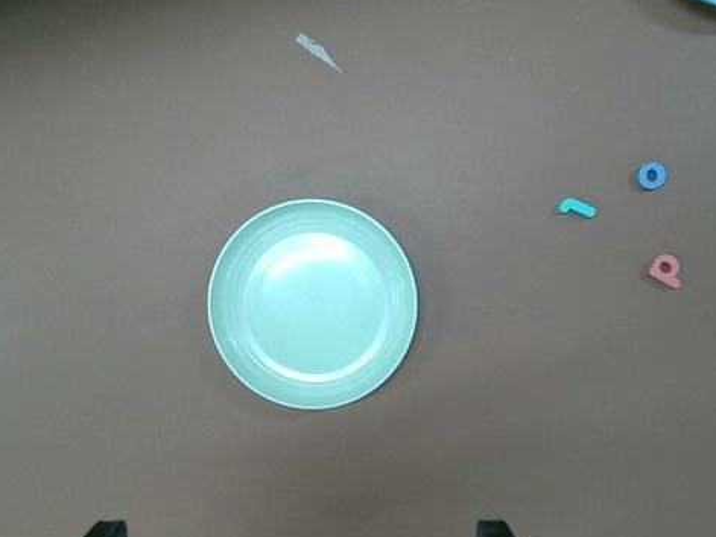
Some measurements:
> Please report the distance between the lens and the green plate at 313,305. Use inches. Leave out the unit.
22.4
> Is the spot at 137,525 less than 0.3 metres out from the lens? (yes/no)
no
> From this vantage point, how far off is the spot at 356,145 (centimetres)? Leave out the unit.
58.0
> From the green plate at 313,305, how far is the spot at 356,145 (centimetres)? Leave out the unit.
16.0
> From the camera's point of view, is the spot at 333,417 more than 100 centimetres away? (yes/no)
no
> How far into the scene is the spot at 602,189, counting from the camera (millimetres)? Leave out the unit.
575
